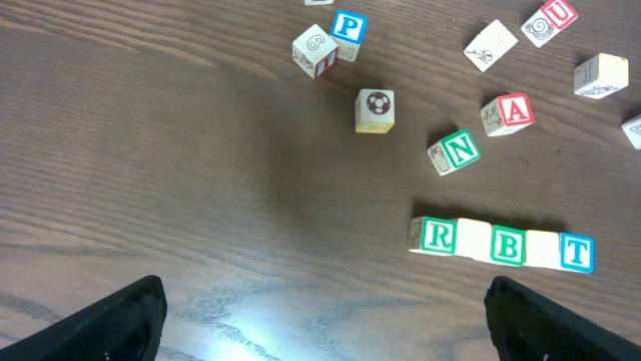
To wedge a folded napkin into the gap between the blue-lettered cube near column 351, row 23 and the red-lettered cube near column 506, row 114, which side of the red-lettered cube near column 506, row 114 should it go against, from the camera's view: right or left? Left
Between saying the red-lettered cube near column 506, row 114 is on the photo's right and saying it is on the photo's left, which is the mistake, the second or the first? The second
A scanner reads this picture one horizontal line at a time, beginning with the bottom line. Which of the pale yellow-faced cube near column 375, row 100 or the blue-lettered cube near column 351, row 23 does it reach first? The pale yellow-faced cube
